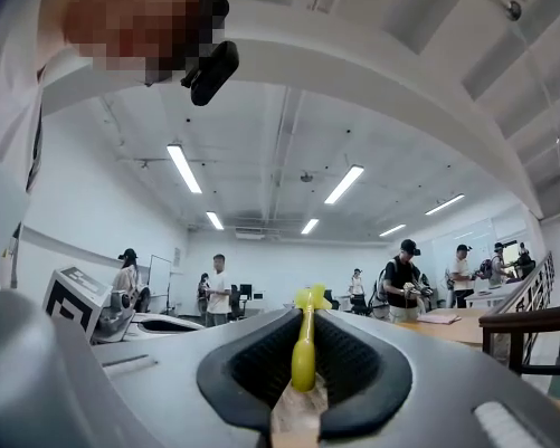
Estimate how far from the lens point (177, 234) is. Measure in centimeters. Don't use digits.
five hundred fifty-three centimetres
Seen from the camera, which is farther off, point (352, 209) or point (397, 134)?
point (352, 209)
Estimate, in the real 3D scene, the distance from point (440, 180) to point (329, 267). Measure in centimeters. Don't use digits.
four hundred fifty-two centimetres
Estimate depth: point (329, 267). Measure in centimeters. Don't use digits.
five hundred eighty-one centimetres
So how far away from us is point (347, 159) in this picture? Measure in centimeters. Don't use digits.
three hundred twenty-one centimetres
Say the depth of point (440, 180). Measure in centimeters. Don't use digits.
three hundred twenty-three centimetres
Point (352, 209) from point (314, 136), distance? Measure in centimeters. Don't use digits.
three hundred seven centimetres
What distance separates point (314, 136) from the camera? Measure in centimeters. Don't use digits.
two hundred seventy-eight centimetres
